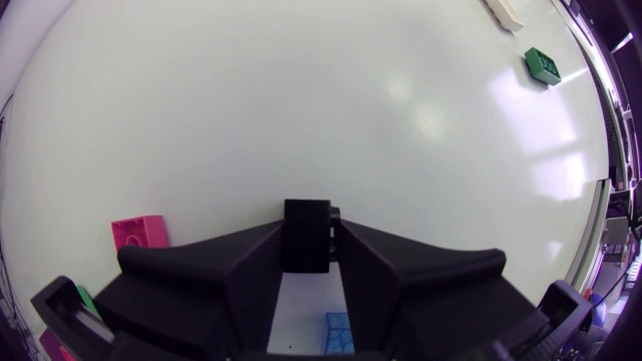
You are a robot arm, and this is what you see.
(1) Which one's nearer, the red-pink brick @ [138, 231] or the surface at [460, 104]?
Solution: the red-pink brick @ [138, 231]
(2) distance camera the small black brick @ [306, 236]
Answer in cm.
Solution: 10.6 cm
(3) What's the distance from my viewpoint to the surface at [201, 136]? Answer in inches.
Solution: 5.0 in
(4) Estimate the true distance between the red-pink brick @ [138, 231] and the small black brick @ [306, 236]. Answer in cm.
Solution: 9.5 cm
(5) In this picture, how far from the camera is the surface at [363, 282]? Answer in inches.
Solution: 2.6 in
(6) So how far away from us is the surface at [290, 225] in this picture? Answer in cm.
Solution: 10.7 cm
